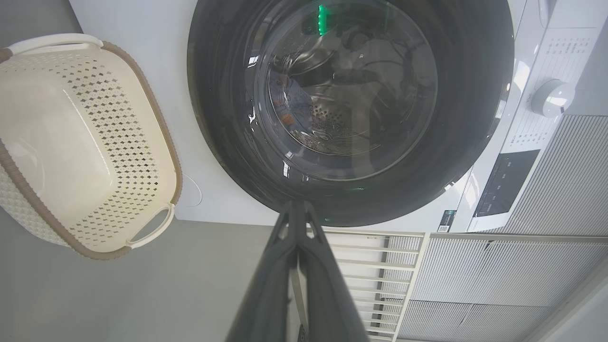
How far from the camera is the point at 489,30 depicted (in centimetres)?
26.0

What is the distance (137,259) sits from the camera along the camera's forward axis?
49.4 centimetres

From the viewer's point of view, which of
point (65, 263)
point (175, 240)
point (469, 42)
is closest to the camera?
point (469, 42)

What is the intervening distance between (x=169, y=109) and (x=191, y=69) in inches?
4.69

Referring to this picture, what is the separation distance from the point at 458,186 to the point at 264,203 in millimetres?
366

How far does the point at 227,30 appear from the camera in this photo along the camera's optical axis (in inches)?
12.23

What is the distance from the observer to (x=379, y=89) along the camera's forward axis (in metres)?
0.381

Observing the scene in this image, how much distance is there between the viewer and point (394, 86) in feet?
1.216

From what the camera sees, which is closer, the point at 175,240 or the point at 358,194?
the point at 358,194

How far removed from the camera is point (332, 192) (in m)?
0.434

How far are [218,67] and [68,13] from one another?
0.959 feet

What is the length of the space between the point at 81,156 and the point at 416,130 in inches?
22.90

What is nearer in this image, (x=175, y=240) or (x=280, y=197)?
(x=280, y=197)

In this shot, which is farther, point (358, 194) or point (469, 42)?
point (358, 194)

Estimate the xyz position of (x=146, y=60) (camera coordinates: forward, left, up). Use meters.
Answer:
(0.375, 0.266, 0.178)

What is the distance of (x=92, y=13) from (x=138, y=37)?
0.284 feet

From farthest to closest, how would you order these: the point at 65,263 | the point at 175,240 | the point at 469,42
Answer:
the point at 175,240 > the point at 65,263 > the point at 469,42

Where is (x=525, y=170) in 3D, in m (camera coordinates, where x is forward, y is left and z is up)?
(0.401, -0.402, -0.009)

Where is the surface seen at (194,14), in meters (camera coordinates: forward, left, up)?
(0.305, 0.149, 0.207)

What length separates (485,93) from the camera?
297mm

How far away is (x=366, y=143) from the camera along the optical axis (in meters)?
0.421

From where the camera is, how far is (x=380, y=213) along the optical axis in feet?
1.393

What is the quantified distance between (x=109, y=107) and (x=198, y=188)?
226 millimetres
